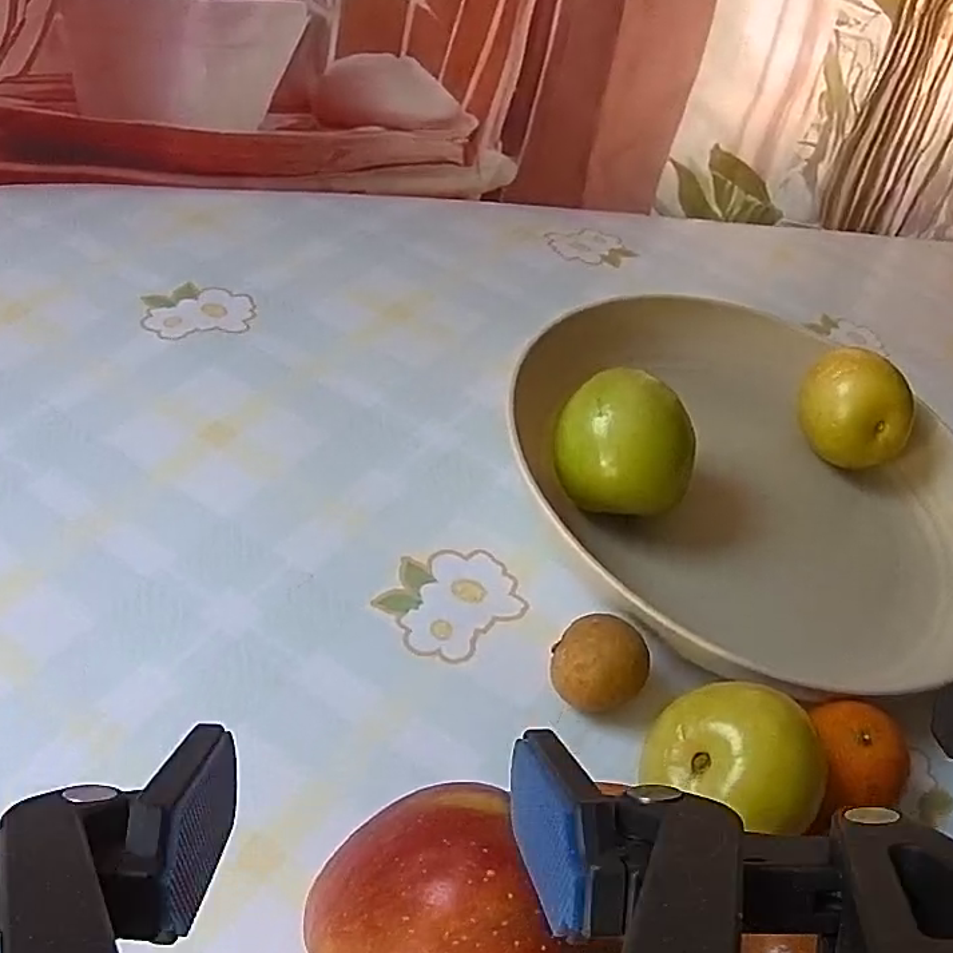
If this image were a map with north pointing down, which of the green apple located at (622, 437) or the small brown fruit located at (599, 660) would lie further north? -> the small brown fruit
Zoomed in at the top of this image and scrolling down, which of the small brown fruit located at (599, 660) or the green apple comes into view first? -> the green apple
